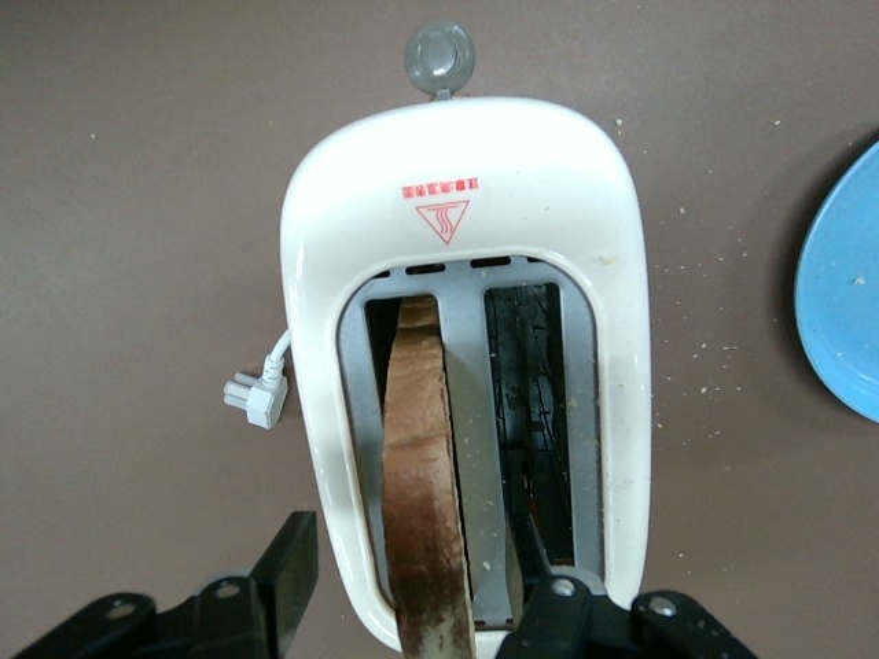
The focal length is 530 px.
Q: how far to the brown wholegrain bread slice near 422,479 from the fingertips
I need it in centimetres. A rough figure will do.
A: 4
